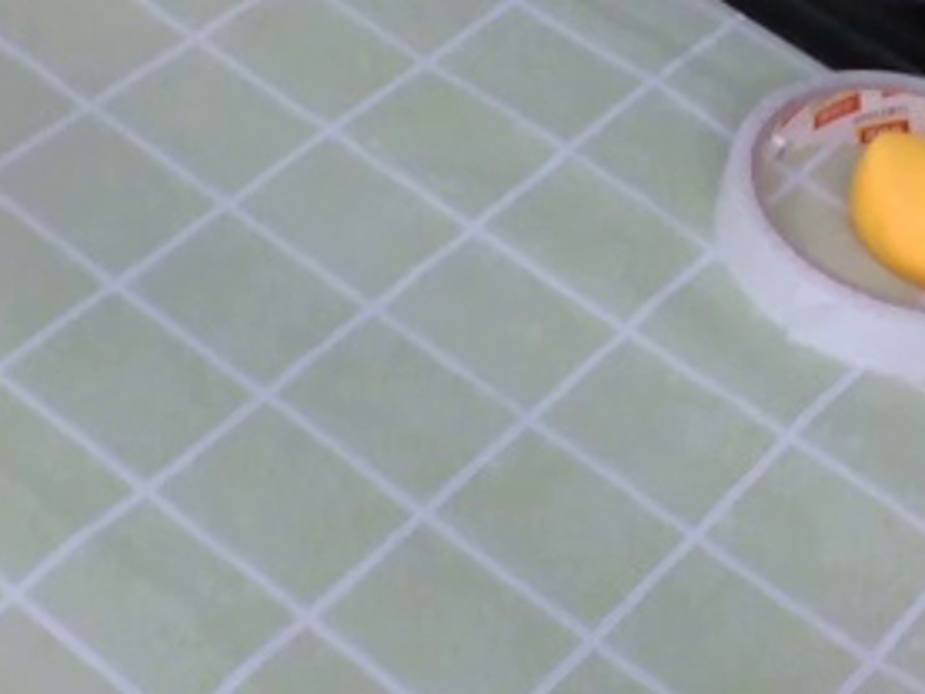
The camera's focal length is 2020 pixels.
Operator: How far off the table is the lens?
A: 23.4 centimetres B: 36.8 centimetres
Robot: B
